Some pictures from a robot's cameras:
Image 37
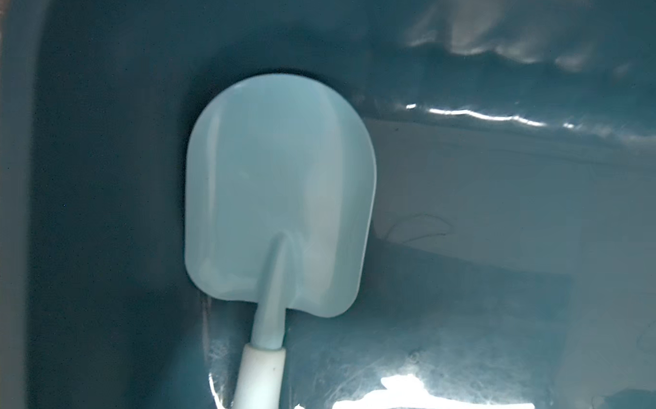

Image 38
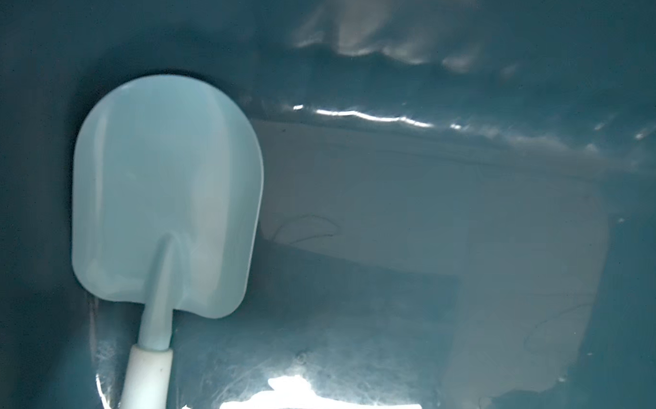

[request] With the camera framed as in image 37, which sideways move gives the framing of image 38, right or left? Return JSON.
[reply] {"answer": "right"}
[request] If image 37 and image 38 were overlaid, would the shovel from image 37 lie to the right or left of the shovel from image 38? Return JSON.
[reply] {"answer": "right"}
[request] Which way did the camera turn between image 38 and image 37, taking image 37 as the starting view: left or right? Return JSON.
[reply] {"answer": "right"}
